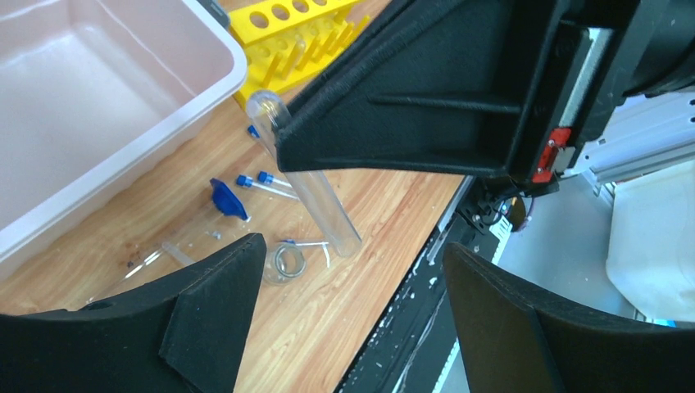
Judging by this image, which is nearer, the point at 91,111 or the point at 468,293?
the point at 468,293

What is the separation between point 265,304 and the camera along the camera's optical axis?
1.336 feet

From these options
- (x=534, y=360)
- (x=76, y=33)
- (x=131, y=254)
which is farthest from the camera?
(x=76, y=33)

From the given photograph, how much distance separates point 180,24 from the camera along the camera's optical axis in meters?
0.321

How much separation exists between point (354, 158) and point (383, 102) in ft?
0.069

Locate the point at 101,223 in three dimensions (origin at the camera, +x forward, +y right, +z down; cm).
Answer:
(35.2, -25.4, 2.3)

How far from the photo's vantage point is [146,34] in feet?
1.183

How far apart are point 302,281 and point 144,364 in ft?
1.231

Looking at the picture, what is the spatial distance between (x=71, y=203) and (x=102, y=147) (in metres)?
0.173

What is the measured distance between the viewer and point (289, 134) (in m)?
0.111

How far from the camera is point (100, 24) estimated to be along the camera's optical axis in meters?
0.381

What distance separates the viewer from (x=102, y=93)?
1.248 feet

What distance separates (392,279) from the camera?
496 mm

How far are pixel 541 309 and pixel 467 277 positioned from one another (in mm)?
38

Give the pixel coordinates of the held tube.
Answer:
[323,204]

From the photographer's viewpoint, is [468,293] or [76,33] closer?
[468,293]

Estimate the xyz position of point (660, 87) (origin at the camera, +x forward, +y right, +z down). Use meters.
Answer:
(0.126, 0.111, -0.041)

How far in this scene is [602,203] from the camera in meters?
0.821
